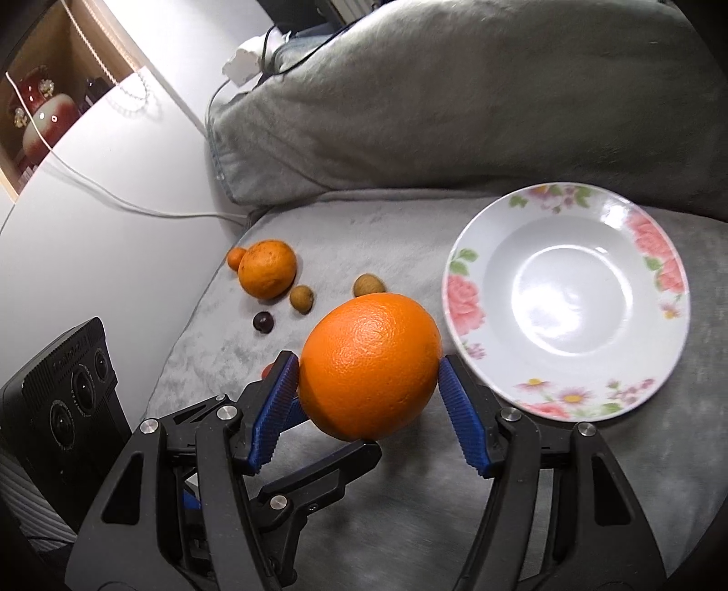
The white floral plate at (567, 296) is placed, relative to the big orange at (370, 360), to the right in this shot.
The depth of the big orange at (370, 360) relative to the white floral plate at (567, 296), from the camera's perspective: closer.
